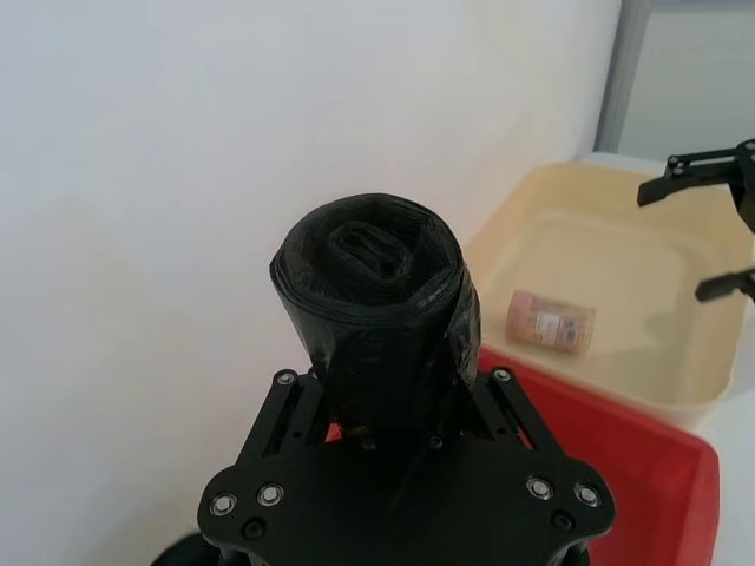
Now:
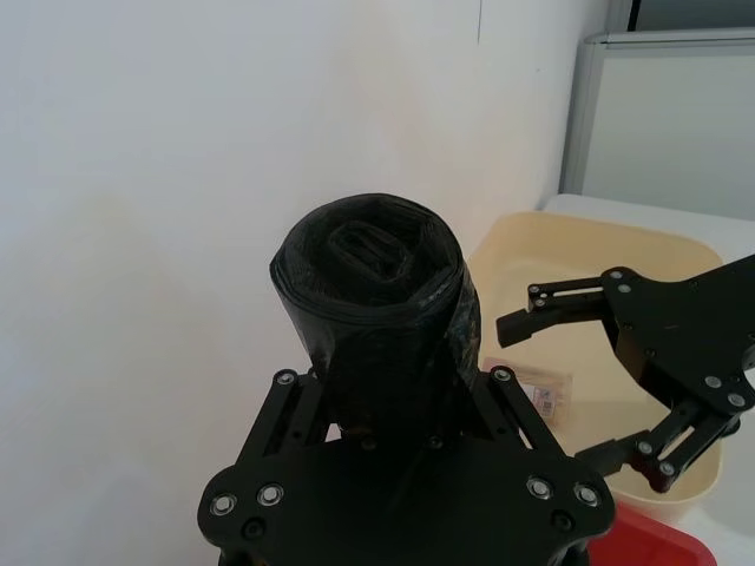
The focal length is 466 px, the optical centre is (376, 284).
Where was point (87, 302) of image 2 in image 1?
[196, 174]
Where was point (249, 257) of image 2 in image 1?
[316, 161]
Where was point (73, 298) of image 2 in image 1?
[187, 169]
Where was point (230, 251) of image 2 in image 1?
[302, 153]
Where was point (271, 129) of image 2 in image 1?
[339, 46]
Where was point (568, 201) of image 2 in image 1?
[602, 156]
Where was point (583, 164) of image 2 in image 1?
[620, 123]
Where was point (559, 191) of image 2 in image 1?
[594, 151]
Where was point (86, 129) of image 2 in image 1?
[202, 25]
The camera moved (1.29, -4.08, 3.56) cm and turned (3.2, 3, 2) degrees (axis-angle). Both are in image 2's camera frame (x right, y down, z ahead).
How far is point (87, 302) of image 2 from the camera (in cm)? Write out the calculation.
In image 1: (196, 174)
Lens distortion: small
Without the rotation = (196, 174) rotated by (-3.2, -3, -2) degrees = (166, 206)
Parallax in y = 206 - 302 = -96 px
Pixels from centre = 206 - 284 = -78 px
Depth = (focal length * move down - pixels from centre * move ahead) / parallax = (466 * (-4.08) - (-78) * 3.56) / (-96) = (-1901.28 - (-277.68)) / (-96) = -1623.6 / (-96) = 16.9 cm
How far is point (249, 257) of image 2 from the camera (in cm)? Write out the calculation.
In image 1: (316, 161)
Lens distortion: small
Without the rotation = (316, 161) rotated by (-3.2, -3, -2) degrees = (288, 190)
Parallax in y = 190 - 257 = -67 px
Pixels from centre = 190 - 284 = -94 px
Depth = (focal length * move down - pixels from centre * move ahead) / parallax = (466 * (-4.08) - (-94) * 3.56) / (-67) = (-1901.28 - (-334.64)) / (-67) = -1566.64 / (-67) = 23.4 cm
